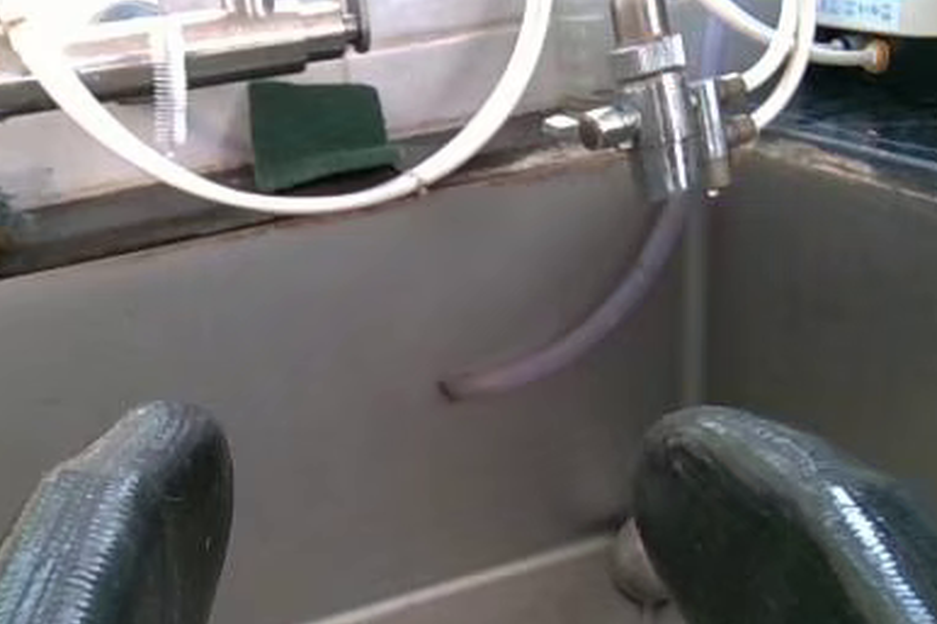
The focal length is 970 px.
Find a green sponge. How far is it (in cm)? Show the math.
Location: (314, 132)
Edges: (254, 137), (384, 125)
Apparent size = √((384 − 254)² + (137 − 125)²) = 131 px
Physical size ≈ 5.9 cm
Distance = focal length × physical size / apparent size = 970 × 5.9 / 131 = 43.7 cm
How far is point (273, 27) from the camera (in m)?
0.400
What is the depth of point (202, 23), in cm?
39.1
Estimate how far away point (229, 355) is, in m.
0.424
